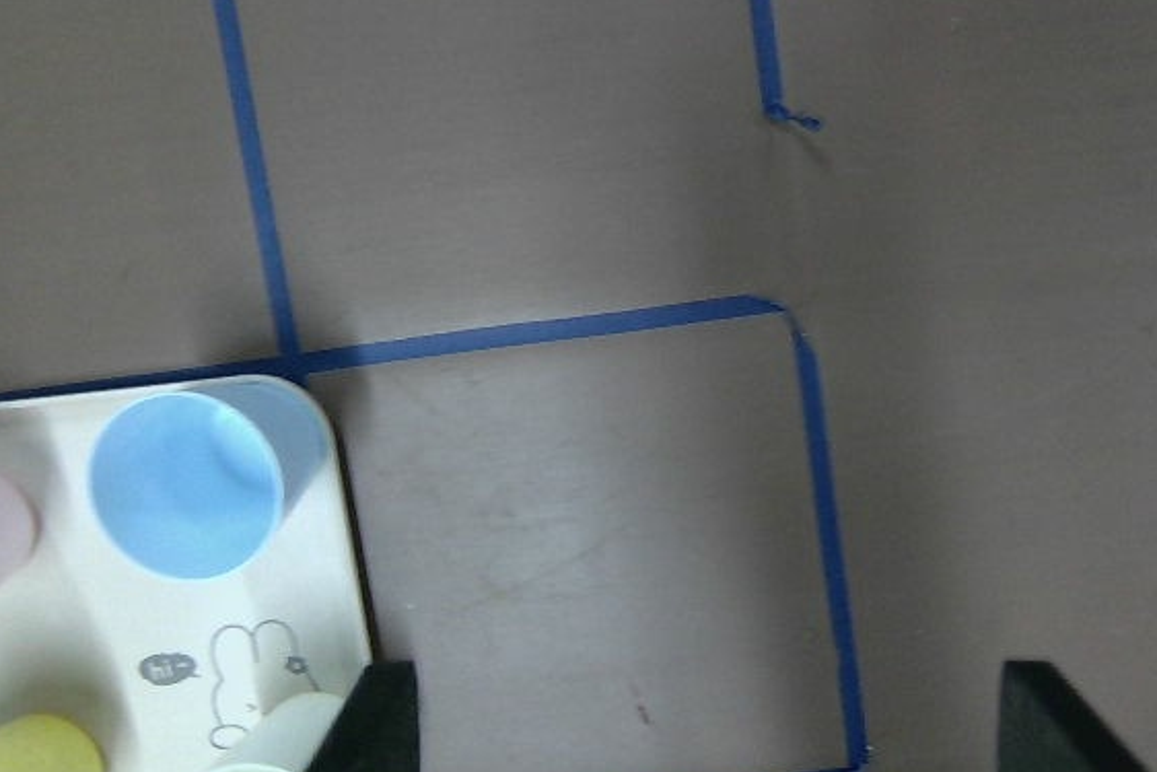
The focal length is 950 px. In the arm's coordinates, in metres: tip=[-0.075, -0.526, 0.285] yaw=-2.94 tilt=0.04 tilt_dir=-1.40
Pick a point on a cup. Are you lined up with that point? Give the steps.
Cup: at (200, 468)
Where the gripper would land: (674, 416)
Error right in the image ≈ -0.220 m
Error up in the image ≈ -0.017 m
Image right, in the arm's axes = (cos(yaw), sin(yaw)) = (cos(-2.94), sin(-2.94)) = (-0.980, -0.200)
Image up, in the arm's axes = (-sin(yaw), cos(yaw)) = (0.200, -0.980)
Move = error right × image right + error up × image up = -0.220 × (-0.980, -0.200) + (-0.017) × (0.200, -0.980) = (0.212, 0.061) m
New position = tip + move = (-0.075, -0.526) + (0.212, 0.061) = (0.137, -0.465) m
Length of the move = √(0.212² + 0.061²) = 0.221 m
Lined up (within 0.02 m)? 0.221 ≥ 0.02, so no
